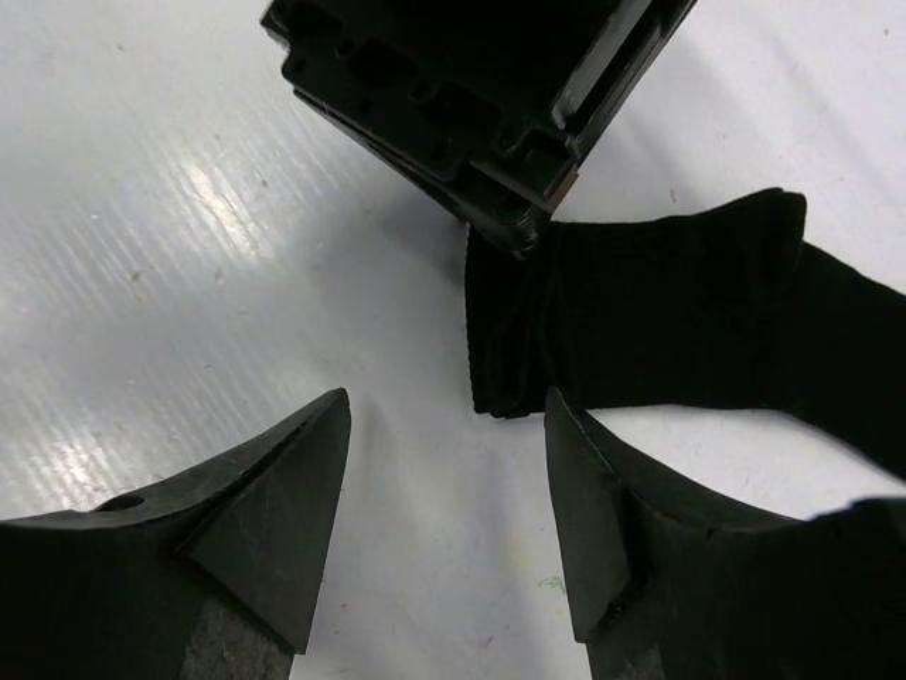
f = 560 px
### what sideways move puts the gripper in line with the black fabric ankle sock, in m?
right by 0.103 metres

